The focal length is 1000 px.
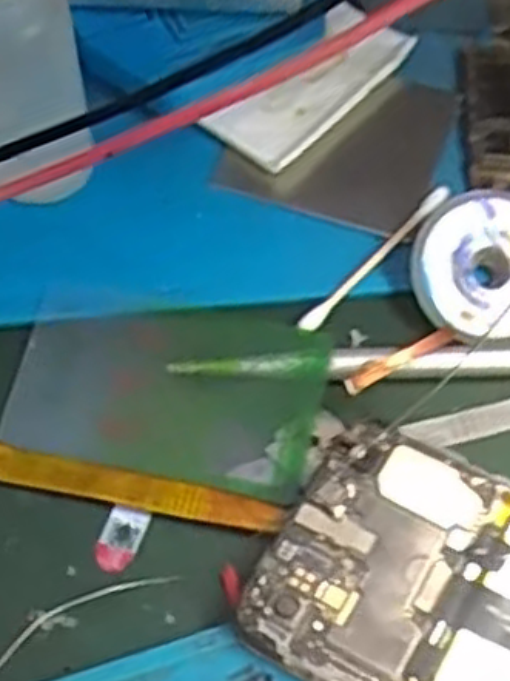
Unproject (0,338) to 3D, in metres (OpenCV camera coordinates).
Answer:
(-0.074, 0.000, 0.299)

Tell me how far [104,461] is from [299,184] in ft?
0.38

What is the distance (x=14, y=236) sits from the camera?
0.32 meters

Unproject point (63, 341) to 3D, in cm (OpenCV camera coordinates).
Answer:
(-5.6, 0.1, 30.0)

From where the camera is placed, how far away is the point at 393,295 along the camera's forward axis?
0.31 m

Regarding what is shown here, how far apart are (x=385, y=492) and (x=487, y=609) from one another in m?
0.04

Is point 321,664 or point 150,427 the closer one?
point 321,664

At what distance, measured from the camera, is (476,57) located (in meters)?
0.36

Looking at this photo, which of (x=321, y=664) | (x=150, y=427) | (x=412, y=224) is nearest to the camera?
(x=321, y=664)

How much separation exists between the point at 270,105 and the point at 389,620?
0.18 metres

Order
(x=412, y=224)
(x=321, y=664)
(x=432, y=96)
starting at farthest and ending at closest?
(x=432, y=96) > (x=412, y=224) > (x=321, y=664)

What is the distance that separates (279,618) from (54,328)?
0.11 metres

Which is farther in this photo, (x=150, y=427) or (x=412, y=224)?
(x=412, y=224)

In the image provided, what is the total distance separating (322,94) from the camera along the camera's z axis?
34.5 centimetres

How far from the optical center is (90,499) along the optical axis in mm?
270

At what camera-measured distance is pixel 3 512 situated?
26.8 centimetres

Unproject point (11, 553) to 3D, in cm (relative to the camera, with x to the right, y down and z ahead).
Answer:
(-6.4, 5.6, 26.1)

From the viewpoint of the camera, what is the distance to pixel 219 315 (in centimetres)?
30.1

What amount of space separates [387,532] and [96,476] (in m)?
0.08

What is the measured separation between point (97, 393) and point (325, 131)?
0.392ft

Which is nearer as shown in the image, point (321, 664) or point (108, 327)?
point (321, 664)

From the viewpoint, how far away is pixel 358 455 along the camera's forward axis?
0.27m

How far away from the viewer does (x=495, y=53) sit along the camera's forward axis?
36.5cm
